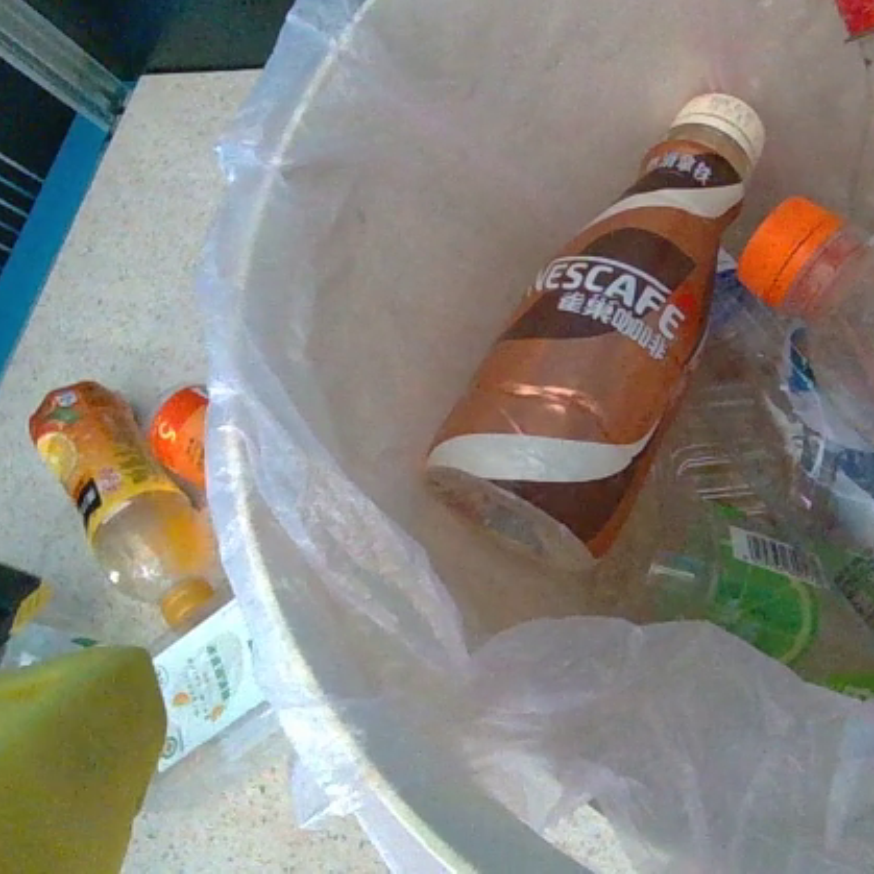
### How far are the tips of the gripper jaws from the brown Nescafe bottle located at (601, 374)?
Roughly 5.3 inches.

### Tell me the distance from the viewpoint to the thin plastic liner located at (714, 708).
Roughly 6.1 inches.

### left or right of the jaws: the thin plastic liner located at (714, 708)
Right.

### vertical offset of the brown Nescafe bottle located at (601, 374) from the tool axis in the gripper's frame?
0.9 inches down.

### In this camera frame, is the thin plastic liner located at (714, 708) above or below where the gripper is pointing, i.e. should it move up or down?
Down.

